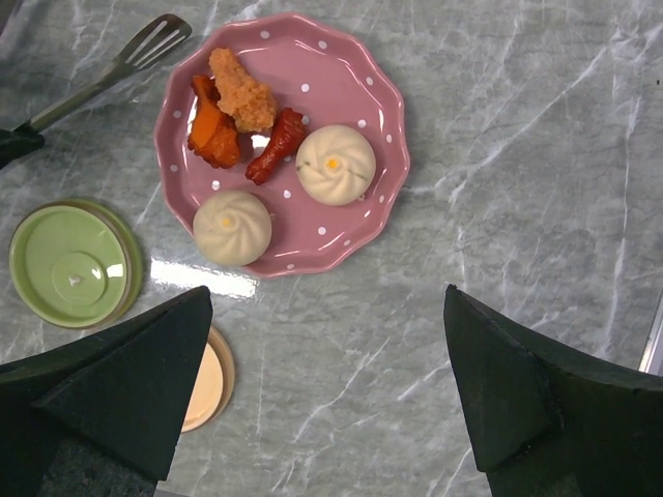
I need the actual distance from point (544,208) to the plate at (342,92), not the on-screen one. Somewhere around 18.5cm.
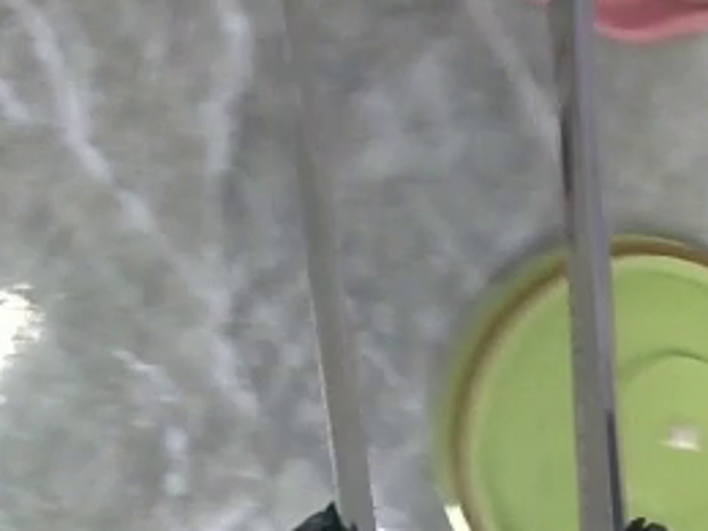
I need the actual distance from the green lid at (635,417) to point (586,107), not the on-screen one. Somewhere around 8.8cm.
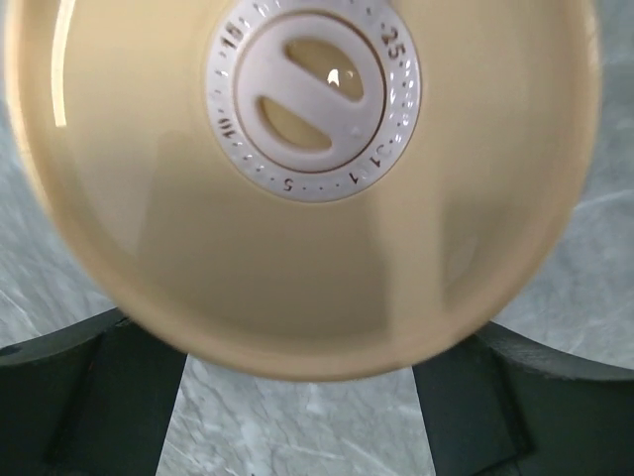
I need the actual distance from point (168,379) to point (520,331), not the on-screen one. Somewhere around 14.4cm.
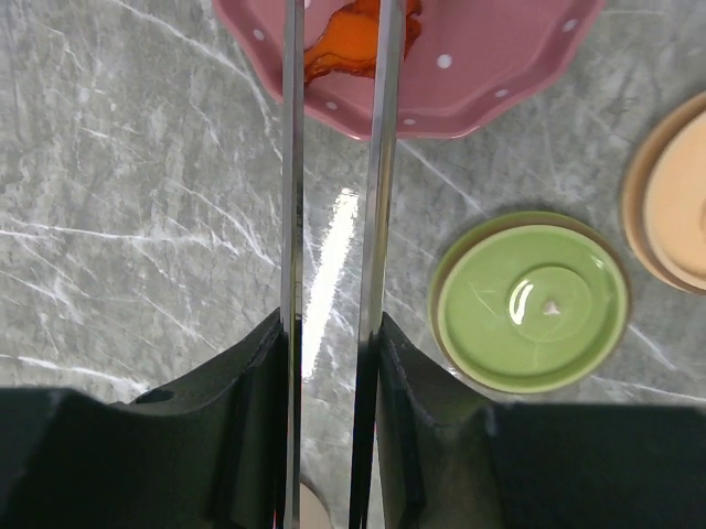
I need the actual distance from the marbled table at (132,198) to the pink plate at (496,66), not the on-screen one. Somewhere around 22.7cm.
